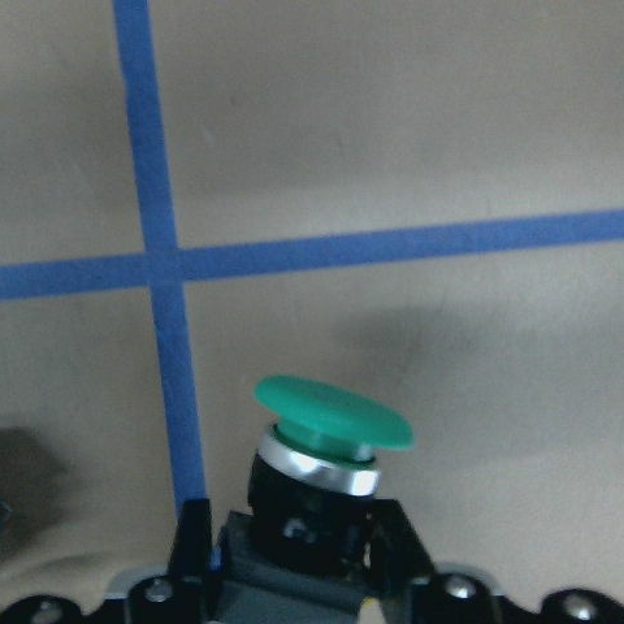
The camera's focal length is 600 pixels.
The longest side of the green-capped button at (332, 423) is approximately 1.5 inches.
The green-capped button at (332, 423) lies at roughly 5.4 inches from the camera.
